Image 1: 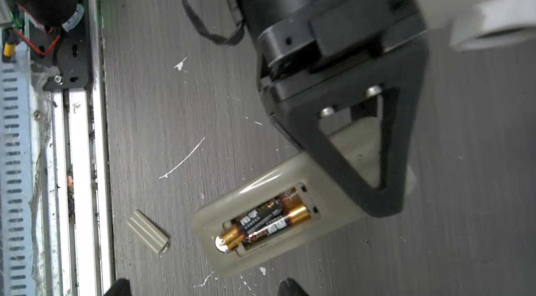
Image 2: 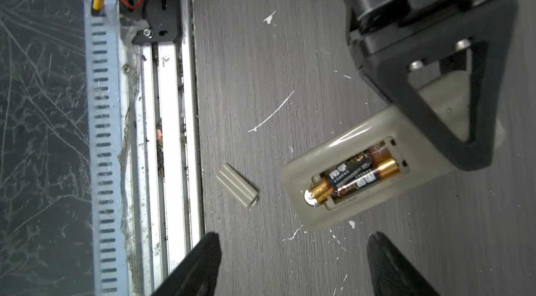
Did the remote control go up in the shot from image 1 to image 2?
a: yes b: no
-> a: yes
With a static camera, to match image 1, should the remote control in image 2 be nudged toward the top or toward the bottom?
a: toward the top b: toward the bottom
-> b: toward the bottom
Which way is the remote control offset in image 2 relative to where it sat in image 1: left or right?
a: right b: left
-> a: right
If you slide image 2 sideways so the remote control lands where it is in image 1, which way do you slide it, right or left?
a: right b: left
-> b: left
